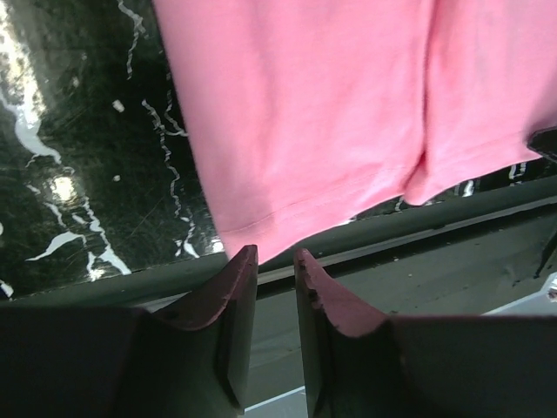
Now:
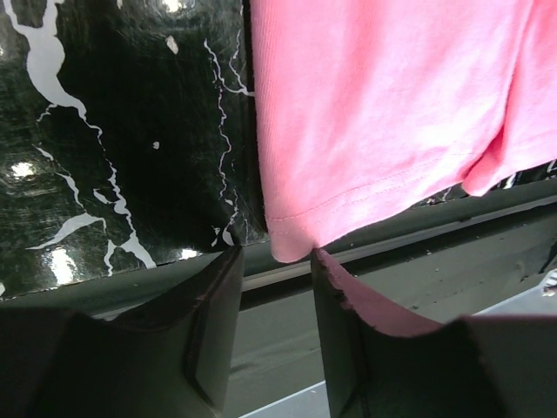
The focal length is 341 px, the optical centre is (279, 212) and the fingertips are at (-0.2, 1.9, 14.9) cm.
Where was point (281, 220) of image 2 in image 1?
[228, 233]
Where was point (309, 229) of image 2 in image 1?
[256, 240]
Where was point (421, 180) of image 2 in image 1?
[359, 194]
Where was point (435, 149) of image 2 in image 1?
[367, 166]
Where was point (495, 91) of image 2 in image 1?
[410, 115]
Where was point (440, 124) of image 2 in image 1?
[366, 145]
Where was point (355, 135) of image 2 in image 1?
[284, 160]
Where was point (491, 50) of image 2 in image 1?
[395, 82]
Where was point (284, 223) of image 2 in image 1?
[230, 235]
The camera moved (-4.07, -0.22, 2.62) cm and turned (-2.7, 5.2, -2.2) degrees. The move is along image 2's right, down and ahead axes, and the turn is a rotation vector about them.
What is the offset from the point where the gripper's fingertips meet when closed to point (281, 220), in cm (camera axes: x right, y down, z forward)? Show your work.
In image 1: (228, 233)
Lens distortion: small
With the camera's turn undone = (228, 233) rotated by (2.7, -5.2, 2.2) degrees = (195, 215)
Parallax in x = 195 - 281 = -86 px
Pixels from centre = 195 - 279 = -84 px
Depth = (focal length * move right - pixels from centre * move ahead) / parallax = (341 * (-4.07) - (-84) * 2.62) / (-86) = (-1387.87 - (-220.08)) / (-86) = -1167.79 / (-86) = 13.6 cm
Right of the camera = (x - centre x) * depth / focal length = (281 - 279) * 13.6 / 341 = 0.1 cm
Down from the camera = (y - centre y) * depth / focal length = (220 - 212) * 13.6 / 341 = 0.3 cm
From the fingertips = (right, down, depth) - fingertips = (0.1, 0.3, 13.6) - (-0.2, 1.9, 14.9) = (0.3, -1.6, -1.3) cm
Between the fingers? no
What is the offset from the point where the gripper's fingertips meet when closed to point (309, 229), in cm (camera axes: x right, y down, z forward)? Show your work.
In image 1: (256, 240)
Lens distortion: small
With the camera's turn undone = (256, 240) rotated by (2.7, -5.2, 2.2) degrees = (224, 223)
Parallax in x = 224 - 309 = -85 px
Pixels from centre = 224 - 279 = -55 px
Depth = (focal length * move right - pixels from centre * move ahead) / parallax = (341 * (-4.07) - (-55) * 2.62) / (-85) = (-1387.87 - (-144.1)) / (-85) = -1243.77 / (-85) = 14.6 cm
Right of the camera = (x - centre x) * depth / focal length = (309 - 279) * 14.6 / 341 = 1.3 cm
Down from the camera = (y - centre y) * depth / focal length = (229 - 212) * 14.6 / 341 = 0.7 cm
From the fingertips = (right, down, depth) - fingertips = (1.3, 0.7, 14.6) - (-0.2, 1.9, 14.9) = (1.5, -1.2, -0.3) cm
Between the fingers? maybe
